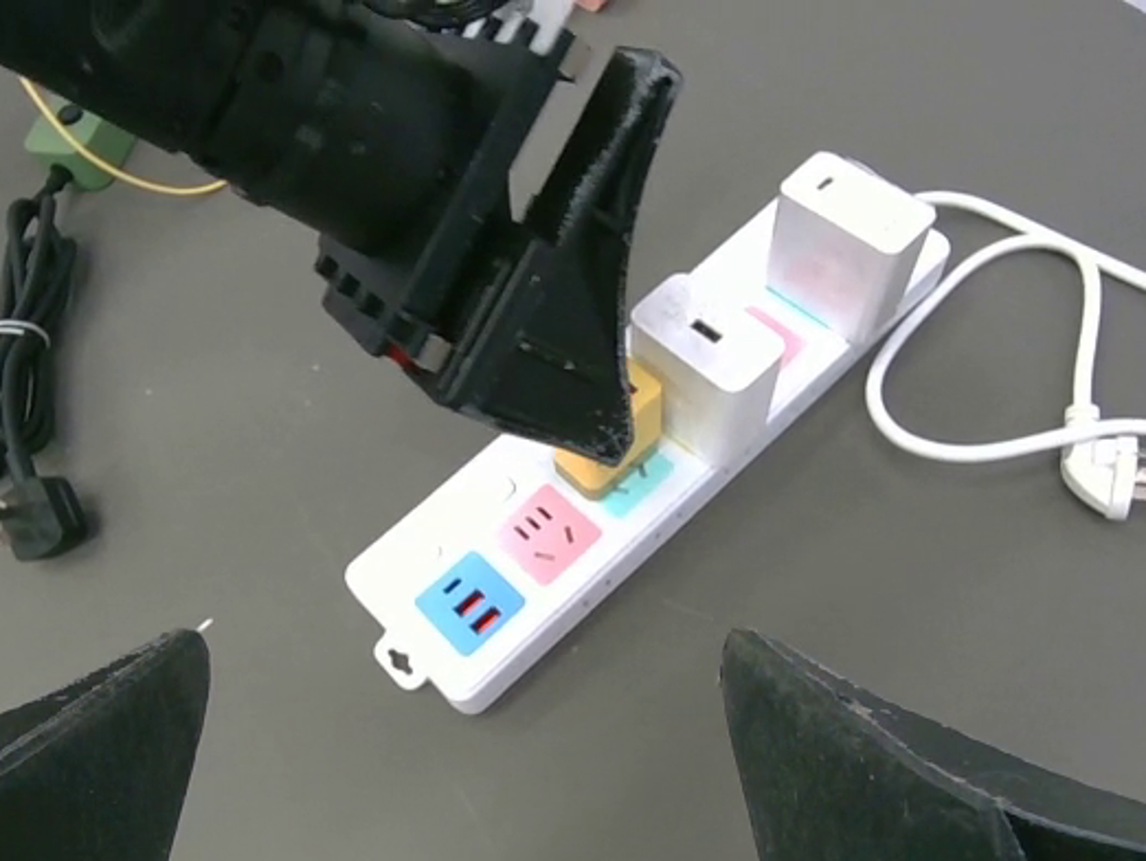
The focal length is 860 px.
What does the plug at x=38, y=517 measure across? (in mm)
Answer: Roughly 41 mm.
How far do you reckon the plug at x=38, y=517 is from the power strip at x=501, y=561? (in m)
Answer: Roughly 0.223 m.
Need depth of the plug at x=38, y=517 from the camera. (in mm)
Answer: Roughly 401 mm.
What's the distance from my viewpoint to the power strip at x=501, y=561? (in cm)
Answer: Roughly 35.2 cm.
